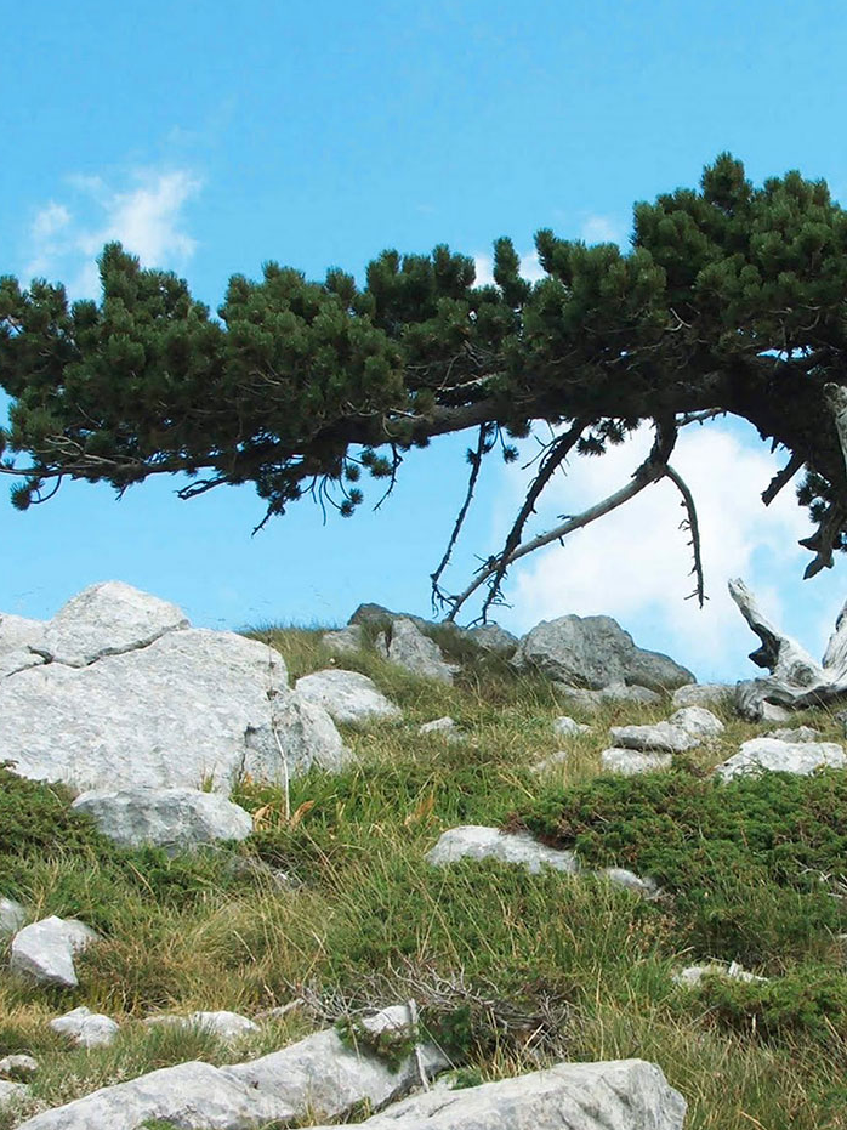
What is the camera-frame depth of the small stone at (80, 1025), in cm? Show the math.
Edge pixels: (54, 1018), (110, 1043)
Physical span across the line of sight ≈ 25.0 cm
Span in pixels = √((110 − 54)² + (1043 − 1018)²) = 61 px
Focal length ≈ 1480 px
Distance from the camera = focal length × physical span ÷ span in pixels = 1480 × 25.0 ÷ 61 = 606.6 cm
